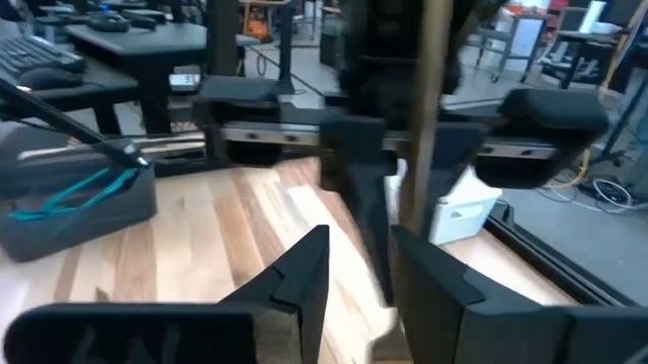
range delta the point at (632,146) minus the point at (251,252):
2.099 m
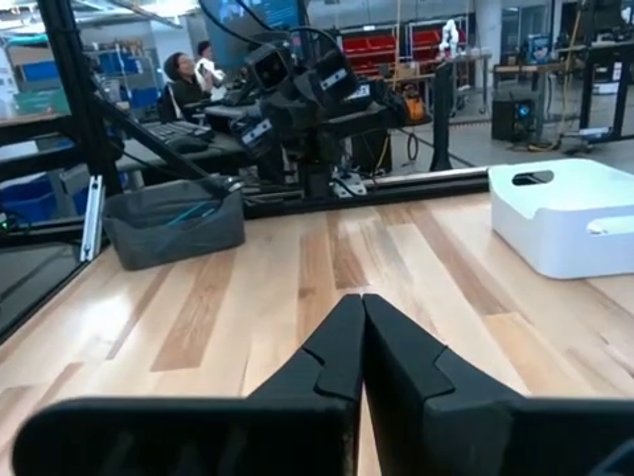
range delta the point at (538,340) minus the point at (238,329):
-0.067 m
